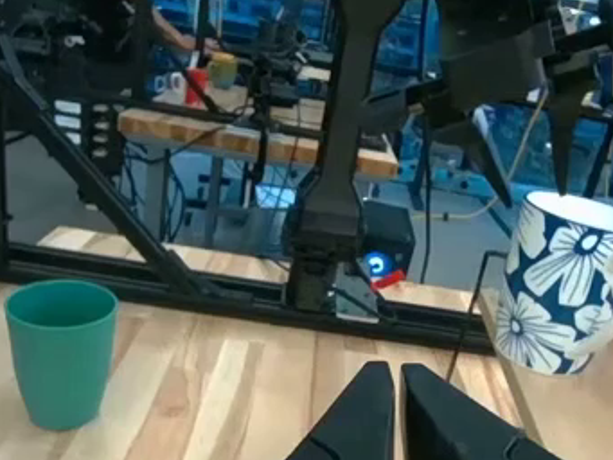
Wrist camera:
Question: Seen from the camera, in which direction would pushing the dark green cup sideways never bring it nearer to the blue mug: right or left?
Answer: left

Question: To put the dark green cup on the opposite side of the blue mug in the camera's view, should it be moved right or left?
Answer: right

